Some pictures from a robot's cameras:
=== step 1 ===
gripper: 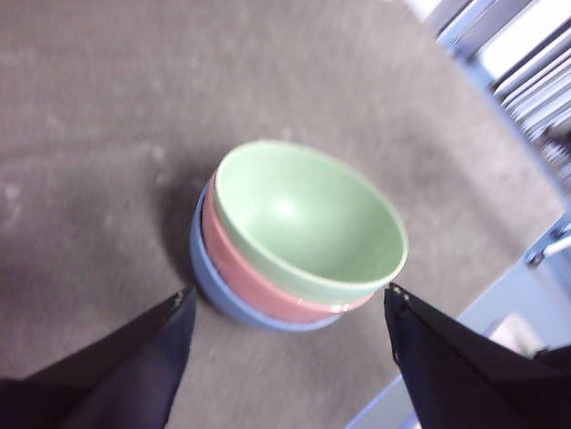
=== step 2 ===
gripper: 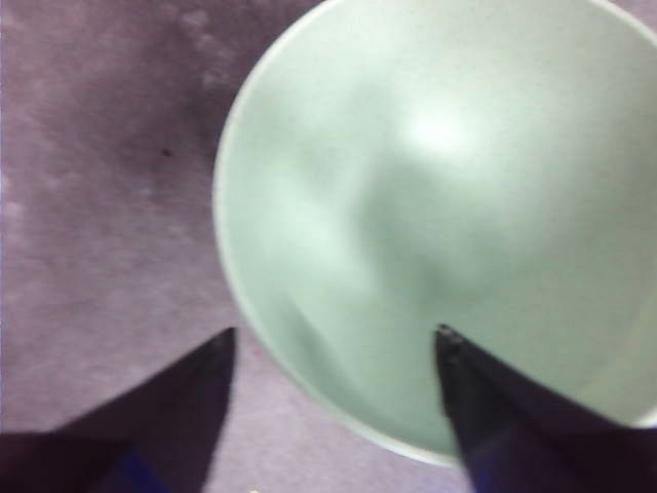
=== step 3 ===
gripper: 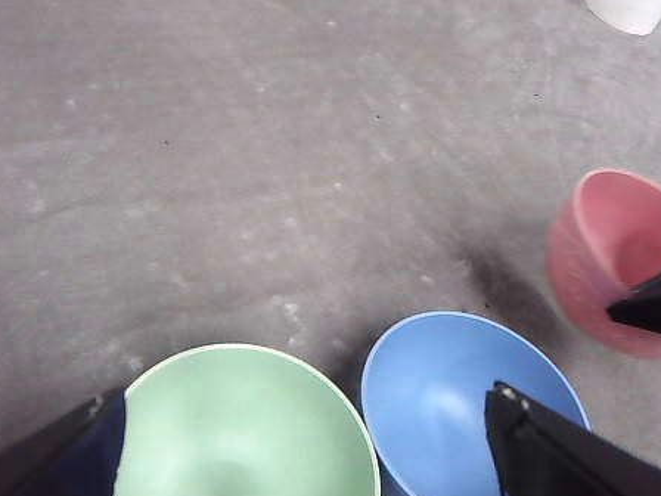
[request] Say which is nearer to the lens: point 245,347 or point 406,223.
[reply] Point 245,347
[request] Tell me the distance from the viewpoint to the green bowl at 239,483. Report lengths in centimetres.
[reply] 41.2 cm
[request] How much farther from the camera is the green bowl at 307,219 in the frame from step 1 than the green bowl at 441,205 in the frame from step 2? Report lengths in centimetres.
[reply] 16.5 cm
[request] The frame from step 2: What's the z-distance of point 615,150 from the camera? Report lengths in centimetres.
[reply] 17.2 cm
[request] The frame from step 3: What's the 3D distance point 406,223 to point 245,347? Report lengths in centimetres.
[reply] 26.3 cm
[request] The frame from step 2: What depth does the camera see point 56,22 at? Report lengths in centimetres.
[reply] 23.3 cm
